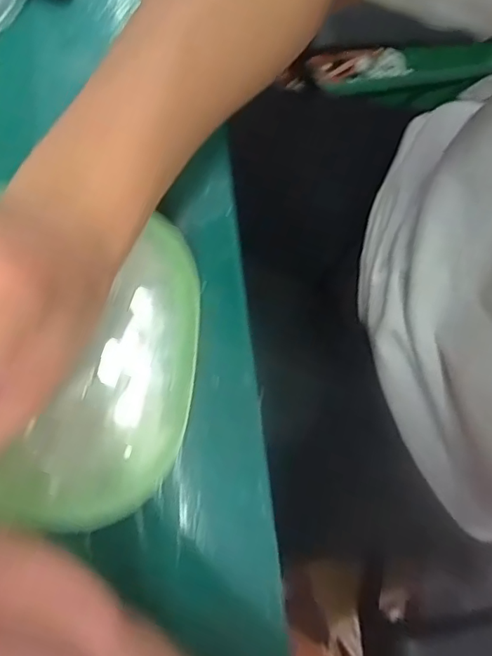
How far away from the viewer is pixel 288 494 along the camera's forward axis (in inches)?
25.85

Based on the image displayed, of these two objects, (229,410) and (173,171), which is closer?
(173,171)

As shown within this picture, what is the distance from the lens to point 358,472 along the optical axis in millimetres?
671

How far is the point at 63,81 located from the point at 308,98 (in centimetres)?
37.9

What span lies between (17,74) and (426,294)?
0.323 metres

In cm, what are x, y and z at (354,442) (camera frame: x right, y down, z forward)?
(12.3, 11.6, 68.2)

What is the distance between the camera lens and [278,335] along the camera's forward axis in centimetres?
69.2

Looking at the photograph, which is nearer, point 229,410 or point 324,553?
point 229,410

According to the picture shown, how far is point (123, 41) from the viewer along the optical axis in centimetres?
20.5

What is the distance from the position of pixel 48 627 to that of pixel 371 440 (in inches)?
20.94

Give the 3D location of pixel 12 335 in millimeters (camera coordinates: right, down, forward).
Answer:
(-60, 0, 132)

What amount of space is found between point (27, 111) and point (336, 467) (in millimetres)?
542

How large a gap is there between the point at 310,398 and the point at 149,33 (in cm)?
53.8

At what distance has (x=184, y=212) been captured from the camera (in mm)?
274

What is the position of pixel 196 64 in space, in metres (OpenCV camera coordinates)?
(-0.024, -0.128, 0.221)

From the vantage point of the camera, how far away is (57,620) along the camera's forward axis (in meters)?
0.197

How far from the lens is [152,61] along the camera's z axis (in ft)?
0.695

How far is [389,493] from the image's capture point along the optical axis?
0.663m

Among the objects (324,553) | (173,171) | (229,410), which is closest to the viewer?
(173,171)

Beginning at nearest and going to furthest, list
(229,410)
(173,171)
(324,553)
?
1. (173,171)
2. (229,410)
3. (324,553)

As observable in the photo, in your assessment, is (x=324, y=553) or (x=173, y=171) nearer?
(x=173, y=171)

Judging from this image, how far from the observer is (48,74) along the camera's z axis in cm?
24.9

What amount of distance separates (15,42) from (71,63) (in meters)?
0.033
